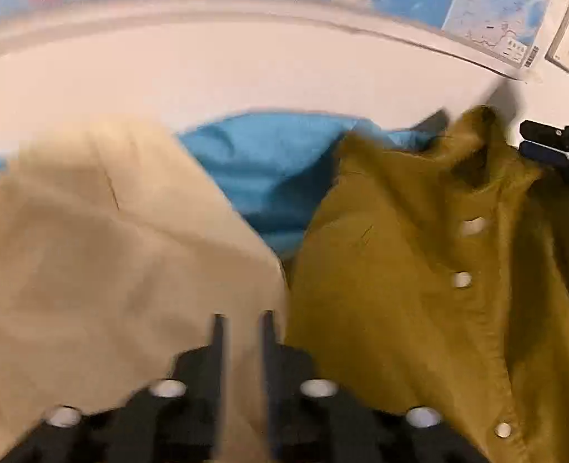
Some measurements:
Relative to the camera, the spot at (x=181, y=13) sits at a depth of 16.2 centimetres.
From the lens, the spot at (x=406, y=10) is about 19.5 centimetres away.
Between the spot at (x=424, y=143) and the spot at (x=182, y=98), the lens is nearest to the spot at (x=182, y=98).
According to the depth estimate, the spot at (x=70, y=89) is 17.5 centimetres from the camera.
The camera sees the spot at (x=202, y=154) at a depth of 24.8 centimetres.
